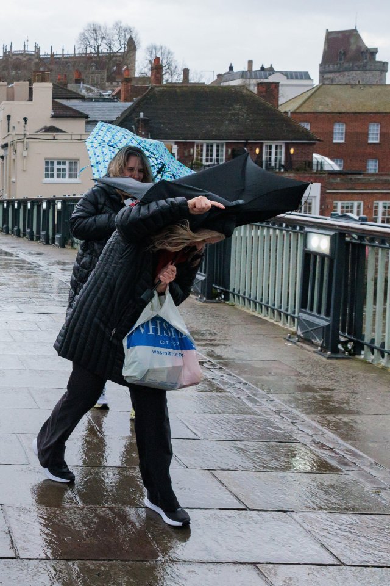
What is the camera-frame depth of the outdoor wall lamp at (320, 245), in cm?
820.3
